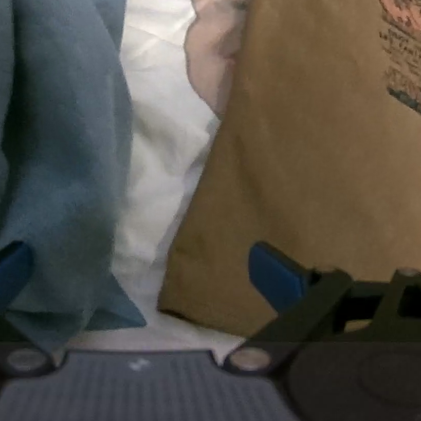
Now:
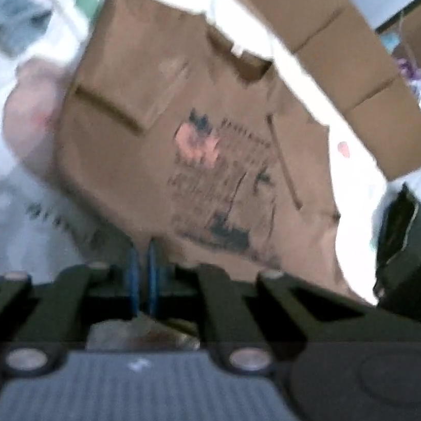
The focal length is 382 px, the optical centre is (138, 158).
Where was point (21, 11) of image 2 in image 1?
out of view
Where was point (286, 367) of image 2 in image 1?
on the gripper
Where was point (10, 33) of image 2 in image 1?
out of view
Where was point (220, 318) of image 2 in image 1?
on the gripper
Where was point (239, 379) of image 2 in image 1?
on the gripper
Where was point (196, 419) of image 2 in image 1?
on the gripper
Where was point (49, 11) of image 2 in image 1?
out of view
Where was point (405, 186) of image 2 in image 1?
out of view
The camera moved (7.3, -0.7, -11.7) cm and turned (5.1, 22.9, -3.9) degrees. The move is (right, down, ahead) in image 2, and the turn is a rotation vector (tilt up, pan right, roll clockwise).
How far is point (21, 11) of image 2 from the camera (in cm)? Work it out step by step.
Match in image 1: out of view, so can't triangulate
Depth ≈ 43.6 cm
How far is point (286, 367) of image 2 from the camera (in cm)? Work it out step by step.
Match in image 1: it moves with the camera, so can't triangulate
Depth ≈ 5.2 cm
